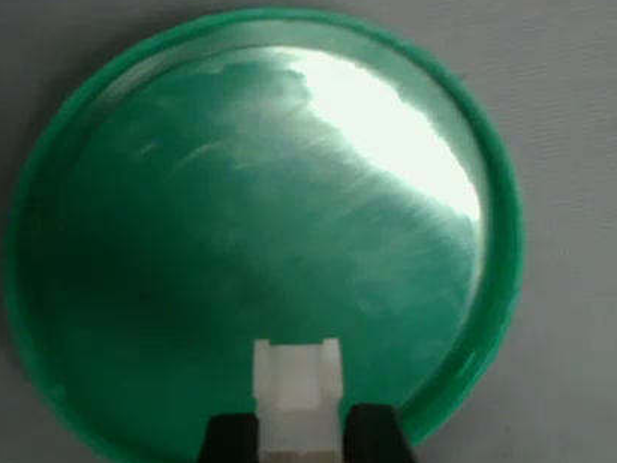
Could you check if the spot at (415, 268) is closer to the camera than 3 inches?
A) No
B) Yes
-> A
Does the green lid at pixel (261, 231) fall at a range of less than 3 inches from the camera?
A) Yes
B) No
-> B
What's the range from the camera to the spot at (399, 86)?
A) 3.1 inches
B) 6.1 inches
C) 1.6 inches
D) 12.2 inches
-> B
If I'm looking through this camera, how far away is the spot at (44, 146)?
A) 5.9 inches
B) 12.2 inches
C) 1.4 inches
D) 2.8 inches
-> A
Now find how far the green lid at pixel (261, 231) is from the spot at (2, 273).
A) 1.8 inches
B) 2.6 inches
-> A
